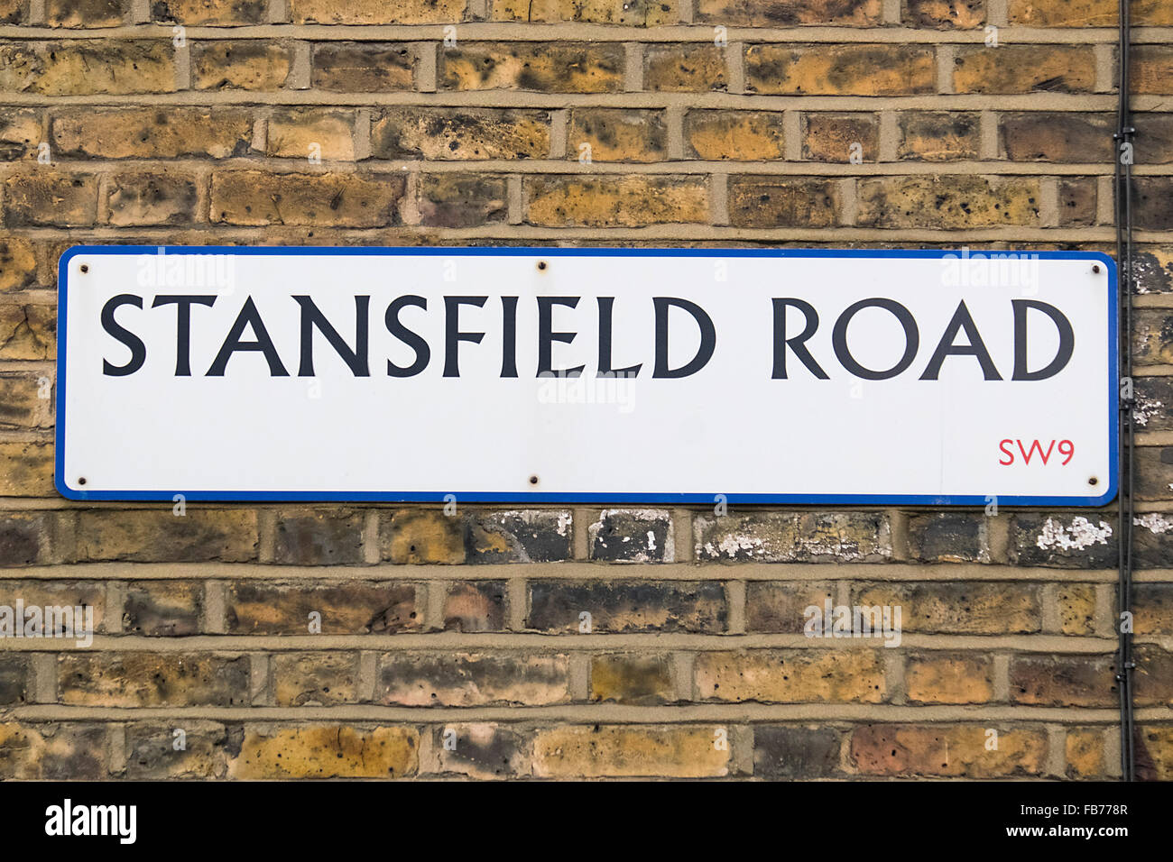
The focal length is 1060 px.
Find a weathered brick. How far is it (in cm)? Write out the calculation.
Position in the image: (949, 751)
Edge pixels: (851, 748), (1045, 753)
Size in pixels = sqrt((1045 - 851)^2 + (753 - 748)^2) = 194 px
Physical size: about 21.9 cm
Depth = focal length * physical size / size in pixels = 1060 * 21.9 / 194 = 119.7 cm
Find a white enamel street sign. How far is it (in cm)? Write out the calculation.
Position in the image: (590, 378)
Edge pixels: (65, 370), (1115, 378)
Size in pixels = sqrt((1115 - 65)^2 + (378 - 370)^2) = 1050 px
Physical size: about 118.2 cm
Depth = focal length * physical size / size in pixels = 1060 * 118.2 / 1050 = 119.3 cm
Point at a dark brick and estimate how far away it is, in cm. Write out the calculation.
Position in the image: (628, 607)
Edge pixels: (529, 604), (724, 607)
Size in pixels = sqrt((724 - 529)^2 + (607 - 604)^2) = 195 px
Physical size: about 22.0 cm
Depth = focal length * physical size / size in pixels = 1060 * 22.0 / 195 = 119.6 cm
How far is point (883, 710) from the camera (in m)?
1.194
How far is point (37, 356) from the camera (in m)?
1.204
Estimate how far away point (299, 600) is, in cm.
120.0
